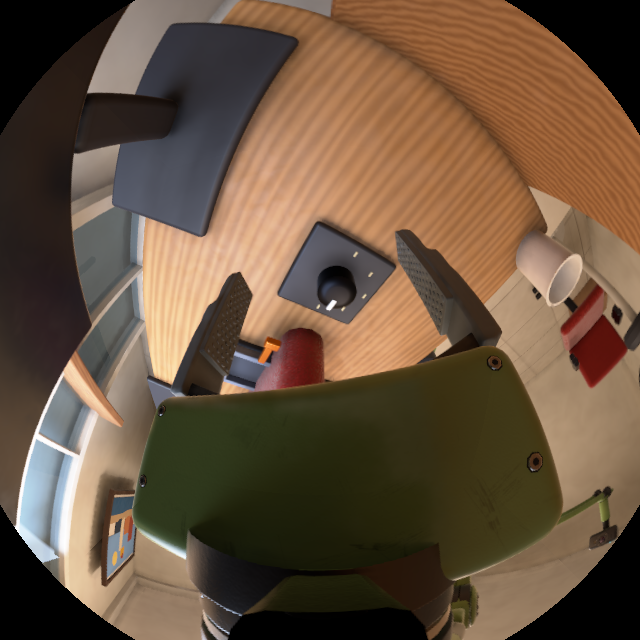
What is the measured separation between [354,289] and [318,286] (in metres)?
0.046

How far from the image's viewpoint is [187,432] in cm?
4.8

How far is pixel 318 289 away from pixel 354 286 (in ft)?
0.151

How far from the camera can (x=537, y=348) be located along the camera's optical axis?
171.7 centimetres

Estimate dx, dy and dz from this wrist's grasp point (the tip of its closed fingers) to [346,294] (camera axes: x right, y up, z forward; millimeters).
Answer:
(35, -4, 140)

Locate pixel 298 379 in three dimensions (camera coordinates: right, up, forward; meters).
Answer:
(-0.031, -0.084, 0.308)

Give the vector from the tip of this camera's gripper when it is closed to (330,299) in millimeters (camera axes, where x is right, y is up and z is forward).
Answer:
(15, -10, 145)

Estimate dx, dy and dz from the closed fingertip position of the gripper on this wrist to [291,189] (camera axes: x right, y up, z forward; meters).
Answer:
(-0.032, 0.118, 0.089)

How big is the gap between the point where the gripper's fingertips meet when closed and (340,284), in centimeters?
13.3

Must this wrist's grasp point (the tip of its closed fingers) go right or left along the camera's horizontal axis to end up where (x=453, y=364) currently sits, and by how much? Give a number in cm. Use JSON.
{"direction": "right", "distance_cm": 3.1}

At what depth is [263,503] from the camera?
32mm

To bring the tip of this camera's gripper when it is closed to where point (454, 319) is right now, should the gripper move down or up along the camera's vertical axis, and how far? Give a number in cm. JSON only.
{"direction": "down", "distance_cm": 3.7}

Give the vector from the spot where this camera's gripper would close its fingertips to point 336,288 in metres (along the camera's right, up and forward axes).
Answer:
(0.022, 0.003, 0.133)

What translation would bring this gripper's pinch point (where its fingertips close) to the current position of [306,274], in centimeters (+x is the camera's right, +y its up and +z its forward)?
(-1.7, 2.5, 15.8)

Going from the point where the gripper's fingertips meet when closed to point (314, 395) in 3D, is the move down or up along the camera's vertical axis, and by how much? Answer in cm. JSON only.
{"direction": "down", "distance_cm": 5.4}

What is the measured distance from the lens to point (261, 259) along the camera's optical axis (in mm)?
295

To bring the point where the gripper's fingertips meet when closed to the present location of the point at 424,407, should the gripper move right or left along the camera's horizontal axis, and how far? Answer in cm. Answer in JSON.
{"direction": "right", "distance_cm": 2.2}

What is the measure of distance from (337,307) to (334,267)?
5.4 centimetres

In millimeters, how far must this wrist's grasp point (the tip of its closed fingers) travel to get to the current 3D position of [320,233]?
137

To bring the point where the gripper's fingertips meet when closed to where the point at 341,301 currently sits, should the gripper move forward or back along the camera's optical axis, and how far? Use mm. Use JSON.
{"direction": "forward", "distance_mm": 147}
